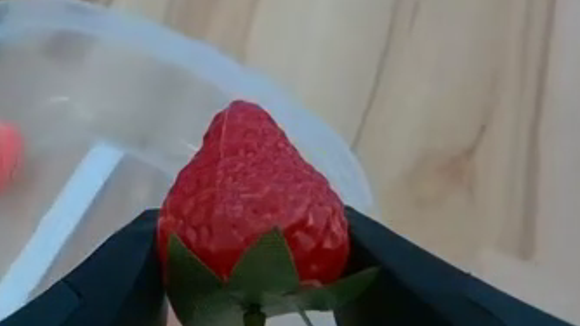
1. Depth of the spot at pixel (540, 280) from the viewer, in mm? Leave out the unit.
236
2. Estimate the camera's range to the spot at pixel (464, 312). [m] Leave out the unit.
0.069
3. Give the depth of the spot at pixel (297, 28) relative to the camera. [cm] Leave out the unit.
25.2
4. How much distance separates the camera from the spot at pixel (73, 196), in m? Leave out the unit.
0.202
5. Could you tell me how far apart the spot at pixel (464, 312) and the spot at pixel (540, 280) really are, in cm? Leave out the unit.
18.5
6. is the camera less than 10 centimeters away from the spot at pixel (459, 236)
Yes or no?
No.
